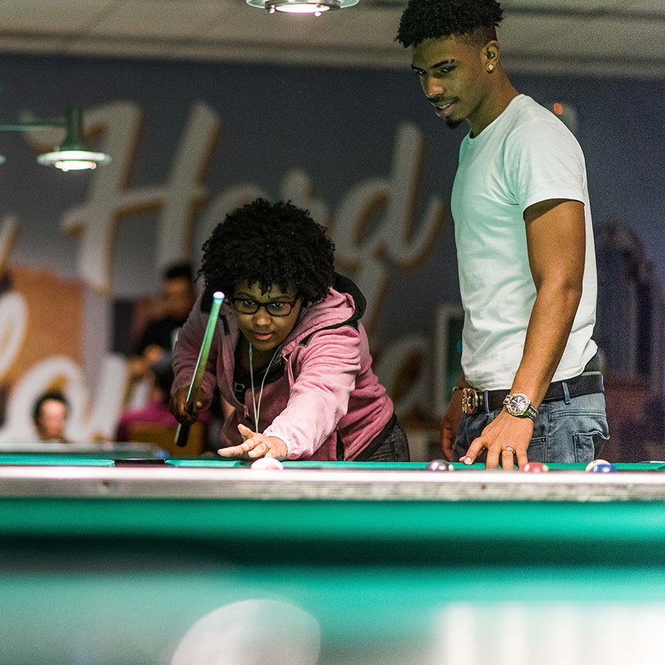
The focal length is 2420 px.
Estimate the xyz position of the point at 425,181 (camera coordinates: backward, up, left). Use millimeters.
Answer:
(-15688, 977, -601)

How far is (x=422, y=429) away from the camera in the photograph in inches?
605

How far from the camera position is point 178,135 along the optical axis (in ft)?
50.3

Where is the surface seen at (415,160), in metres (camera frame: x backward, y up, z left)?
(-15.64, 1.11, -0.54)

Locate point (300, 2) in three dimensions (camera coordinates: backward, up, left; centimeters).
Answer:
(-603, 82, 8)

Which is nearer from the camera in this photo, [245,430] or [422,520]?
[422,520]

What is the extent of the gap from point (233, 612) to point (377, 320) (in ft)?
39.9

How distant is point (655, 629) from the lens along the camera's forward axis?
3.60m

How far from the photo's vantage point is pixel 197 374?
16.8ft

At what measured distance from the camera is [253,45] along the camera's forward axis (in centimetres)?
1506

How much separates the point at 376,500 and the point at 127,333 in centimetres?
1182

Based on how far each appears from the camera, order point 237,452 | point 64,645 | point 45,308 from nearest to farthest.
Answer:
point 64,645 < point 237,452 < point 45,308

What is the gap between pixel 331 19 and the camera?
46.0 ft

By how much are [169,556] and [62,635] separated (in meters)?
0.19

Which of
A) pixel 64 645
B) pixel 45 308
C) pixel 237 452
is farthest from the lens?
pixel 45 308

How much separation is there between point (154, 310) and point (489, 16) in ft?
34.5

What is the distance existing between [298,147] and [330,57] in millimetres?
611

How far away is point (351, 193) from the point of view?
51.1ft

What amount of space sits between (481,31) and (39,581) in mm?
1841

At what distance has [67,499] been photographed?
3.42 metres

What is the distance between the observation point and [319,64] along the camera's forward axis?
50.8 ft

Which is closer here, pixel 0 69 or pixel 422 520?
pixel 422 520
